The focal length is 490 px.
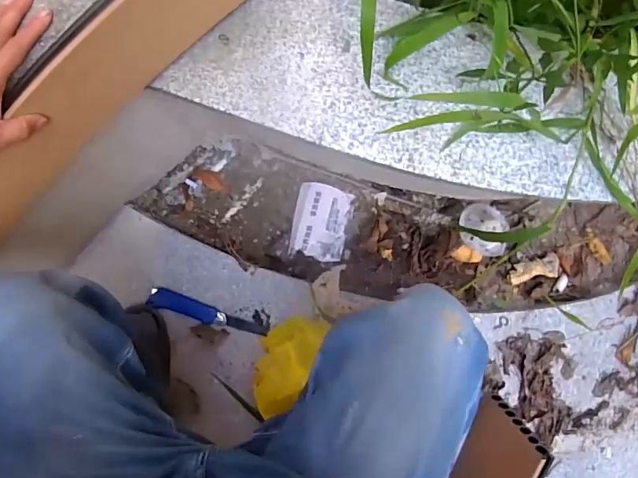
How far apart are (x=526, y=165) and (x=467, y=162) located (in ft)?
0.24

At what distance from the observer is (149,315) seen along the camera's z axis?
2.605ft

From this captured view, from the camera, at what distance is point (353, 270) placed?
85.3 cm

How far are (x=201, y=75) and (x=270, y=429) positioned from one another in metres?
0.43

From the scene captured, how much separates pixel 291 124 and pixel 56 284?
29.9 cm

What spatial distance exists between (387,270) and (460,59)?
1.427 feet

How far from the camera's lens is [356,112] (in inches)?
20.45

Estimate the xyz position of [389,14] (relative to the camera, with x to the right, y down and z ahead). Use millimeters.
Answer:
(90, -262, 525)

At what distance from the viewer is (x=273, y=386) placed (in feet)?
2.36

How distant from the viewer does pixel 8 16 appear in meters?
0.34

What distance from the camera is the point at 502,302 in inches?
34.12

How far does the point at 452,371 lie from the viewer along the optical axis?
52.1 centimetres

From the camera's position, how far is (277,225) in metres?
0.88

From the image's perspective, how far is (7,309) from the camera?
0.35 meters

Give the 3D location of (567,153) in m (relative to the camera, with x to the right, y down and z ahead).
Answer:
(0.299, -0.105, 0.522)

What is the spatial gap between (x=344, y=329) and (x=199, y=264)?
0.34 meters

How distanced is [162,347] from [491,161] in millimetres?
596

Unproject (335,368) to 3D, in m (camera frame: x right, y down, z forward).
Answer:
(0.022, 0.154, 0.569)
